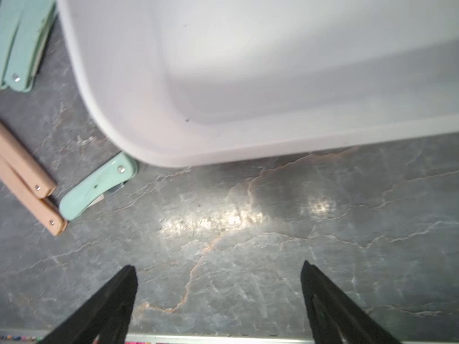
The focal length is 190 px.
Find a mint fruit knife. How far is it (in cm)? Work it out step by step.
Pixel: (108, 178)
Edges: (89, 175), (103, 195)
Size in the image = sqrt((103 - 89)^2 + (195 - 175)^2) = 24 px
Physical size: about 2.1 cm
Depth = focal length * physical size / size in the image = 190 * 2.1 / 24 = 16.6 cm
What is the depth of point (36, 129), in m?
0.190
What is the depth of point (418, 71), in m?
0.117
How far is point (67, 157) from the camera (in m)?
0.187
